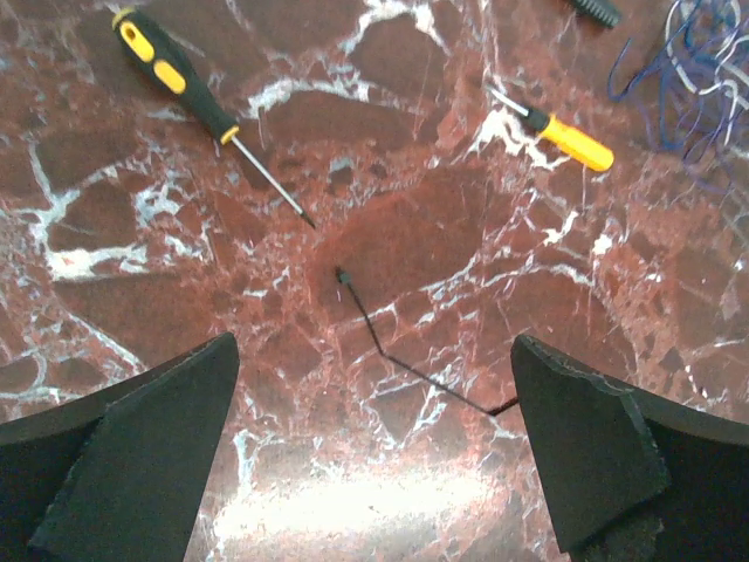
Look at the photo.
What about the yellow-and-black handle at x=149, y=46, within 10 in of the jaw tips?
Yes
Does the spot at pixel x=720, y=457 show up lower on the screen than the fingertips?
Yes
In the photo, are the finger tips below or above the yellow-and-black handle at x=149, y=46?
Below
